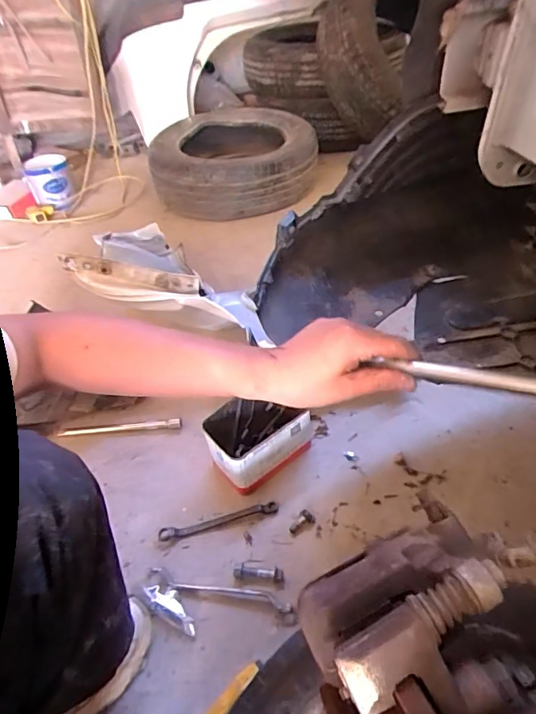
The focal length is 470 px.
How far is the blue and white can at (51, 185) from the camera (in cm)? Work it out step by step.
Edges: (56, 153), (56, 210)
True size parallel to the image plane ≈ 20.2 cm
Size in pixels = 210 - 153 = 57 px
Distance = focal length * true size / size in pixels = 470 * 20.2 / 57 = 166.6 cm
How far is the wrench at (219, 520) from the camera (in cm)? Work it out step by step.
Edges: (157, 537), (278, 506)
True size parallel to the image plane ≈ 20.2 cm
Size in pixels = sqrt((278 - 157)^2 + (537 - 506)^2) = 125 px
Distance = focal length * true size / size in pixels = 470 * 20.2 / 125 = 76.0 cm
